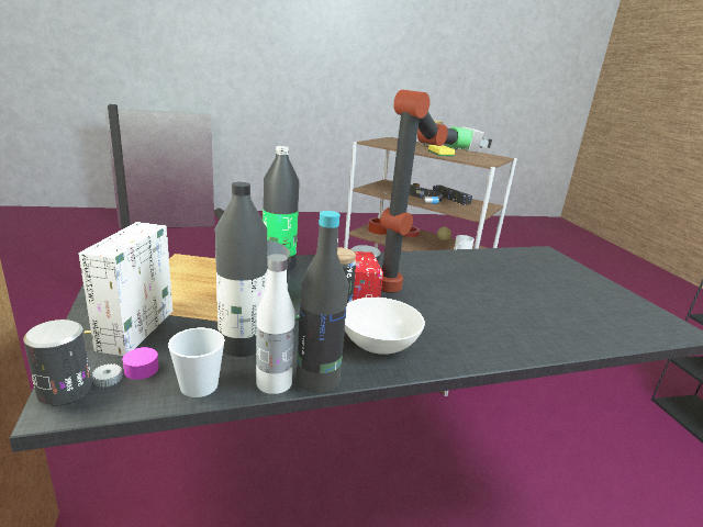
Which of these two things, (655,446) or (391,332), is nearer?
(391,332)

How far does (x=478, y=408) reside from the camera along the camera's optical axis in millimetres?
2045

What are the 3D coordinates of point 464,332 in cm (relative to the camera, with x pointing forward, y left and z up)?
(99.4, -24.3, -14.8)

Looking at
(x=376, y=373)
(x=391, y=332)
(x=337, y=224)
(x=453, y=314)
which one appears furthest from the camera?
(x=453, y=314)

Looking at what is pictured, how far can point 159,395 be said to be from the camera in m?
0.730

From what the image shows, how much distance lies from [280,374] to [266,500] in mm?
1006

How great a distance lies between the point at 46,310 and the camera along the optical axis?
2.483 meters

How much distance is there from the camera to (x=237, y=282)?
0.783 m

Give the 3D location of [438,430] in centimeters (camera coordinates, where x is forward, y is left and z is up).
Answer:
(189.8, -36.0, -69.1)

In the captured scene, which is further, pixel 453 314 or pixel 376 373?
pixel 453 314

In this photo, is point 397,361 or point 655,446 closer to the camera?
point 397,361

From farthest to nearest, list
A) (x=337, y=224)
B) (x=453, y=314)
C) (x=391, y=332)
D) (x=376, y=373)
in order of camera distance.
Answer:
(x=453, y=314) → (x=391, y=332) → (x=376, y=373) → (x=337, y=224)

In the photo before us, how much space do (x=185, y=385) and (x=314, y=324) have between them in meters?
0.226

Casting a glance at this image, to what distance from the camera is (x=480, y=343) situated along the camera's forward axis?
959 mm

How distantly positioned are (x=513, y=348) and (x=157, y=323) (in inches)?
28.36

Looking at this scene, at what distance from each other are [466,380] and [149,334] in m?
0.606

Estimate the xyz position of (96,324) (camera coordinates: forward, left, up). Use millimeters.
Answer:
(794, 441, -105)

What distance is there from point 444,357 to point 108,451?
1392 millimetres

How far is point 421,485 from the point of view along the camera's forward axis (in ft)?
5.375

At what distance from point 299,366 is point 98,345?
36.2cm

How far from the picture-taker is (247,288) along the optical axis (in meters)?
0.792

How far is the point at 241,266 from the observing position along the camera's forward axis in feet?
2.533

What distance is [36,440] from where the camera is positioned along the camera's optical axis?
0.644 m
